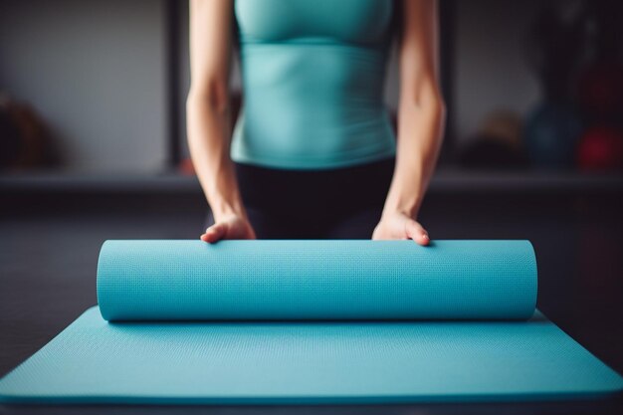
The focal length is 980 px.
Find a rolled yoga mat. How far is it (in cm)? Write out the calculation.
Pixel: (315, 280)
Edge pixels: (98, 280), (533, 280)
Span in the image = 533 - 98 = 435 px
Real span ≈ 61.0 cm
Distance = focal length · real span / span in the image = 980 · 61.0 / 435 = 137.4 cm
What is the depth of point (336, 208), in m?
1.629
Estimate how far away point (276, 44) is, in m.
1.597
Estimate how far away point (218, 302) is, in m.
1.360
